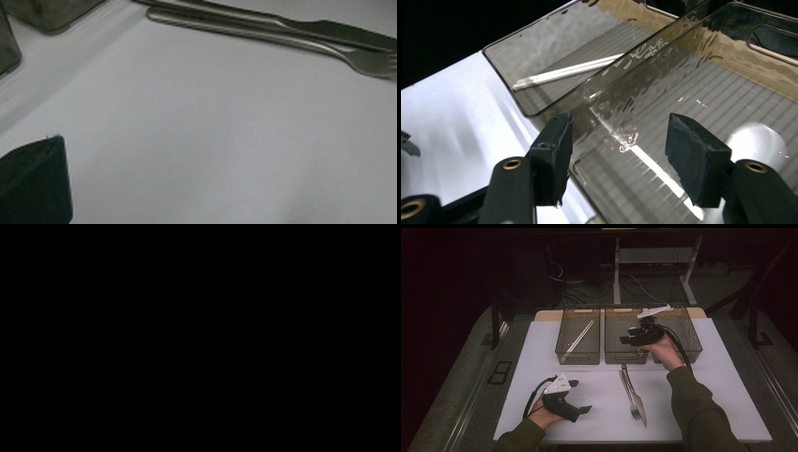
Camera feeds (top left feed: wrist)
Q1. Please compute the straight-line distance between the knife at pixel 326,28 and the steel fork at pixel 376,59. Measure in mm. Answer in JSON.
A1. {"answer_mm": 37}

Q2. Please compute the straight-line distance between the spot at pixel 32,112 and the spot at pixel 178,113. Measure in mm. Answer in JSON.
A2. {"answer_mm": 74}

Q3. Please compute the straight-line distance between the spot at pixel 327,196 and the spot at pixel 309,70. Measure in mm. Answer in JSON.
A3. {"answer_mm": 86}

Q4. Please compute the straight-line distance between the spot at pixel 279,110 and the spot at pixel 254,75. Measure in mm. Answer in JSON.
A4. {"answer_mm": 29}

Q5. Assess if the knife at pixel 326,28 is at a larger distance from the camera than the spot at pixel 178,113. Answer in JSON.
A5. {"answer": true}

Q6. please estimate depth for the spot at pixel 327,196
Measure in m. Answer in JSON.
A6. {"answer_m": 0.160}

